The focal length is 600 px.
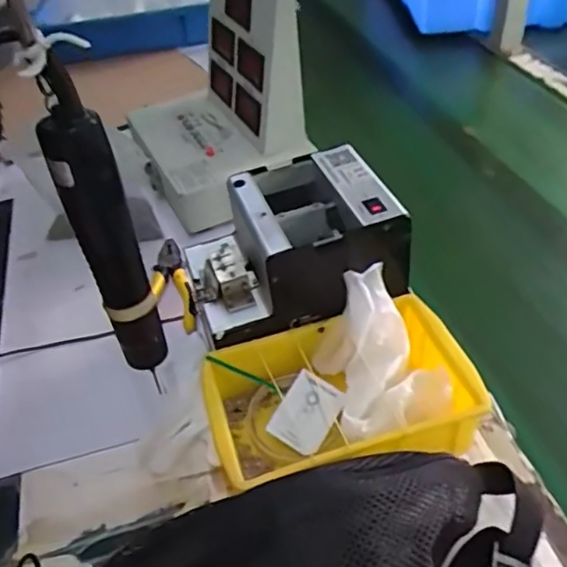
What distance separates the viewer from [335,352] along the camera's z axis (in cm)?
51.1

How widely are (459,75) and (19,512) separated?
1.022 metres

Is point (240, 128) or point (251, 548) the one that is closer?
point (251, 548)

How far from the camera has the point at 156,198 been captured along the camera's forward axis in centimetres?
76.2

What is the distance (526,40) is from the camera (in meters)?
1.051

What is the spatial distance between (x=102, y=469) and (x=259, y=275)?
0.212 m

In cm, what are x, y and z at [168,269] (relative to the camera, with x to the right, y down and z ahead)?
(-12.7, -1.5, 66.4)

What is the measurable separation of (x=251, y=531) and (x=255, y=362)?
7.38 inches

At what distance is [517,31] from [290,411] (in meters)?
0.869

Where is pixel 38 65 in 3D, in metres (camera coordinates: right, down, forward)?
(-0.127, -0.113, 0.311)

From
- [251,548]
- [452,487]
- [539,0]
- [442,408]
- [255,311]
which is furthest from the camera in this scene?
[539,0]

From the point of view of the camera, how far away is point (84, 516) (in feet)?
1.544

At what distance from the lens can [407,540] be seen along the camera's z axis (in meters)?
0.352

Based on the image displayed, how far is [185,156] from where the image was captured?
2.396ft

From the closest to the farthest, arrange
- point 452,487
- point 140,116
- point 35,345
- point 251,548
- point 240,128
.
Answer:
1. point 251,548
2. point 452,487
3. point 35,345
4. point 240,128
5. point 140,116

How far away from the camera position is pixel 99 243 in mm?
389

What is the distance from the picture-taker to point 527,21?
1081 mm

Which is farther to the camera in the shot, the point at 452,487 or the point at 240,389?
the point at 240,389

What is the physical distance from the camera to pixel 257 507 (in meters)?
0.347

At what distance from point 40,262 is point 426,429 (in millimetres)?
486

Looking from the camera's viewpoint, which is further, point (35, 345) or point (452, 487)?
point (35, 345)

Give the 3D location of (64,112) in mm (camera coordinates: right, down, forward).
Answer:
(-123, -96, 338)

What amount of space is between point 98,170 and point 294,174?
0.829ft
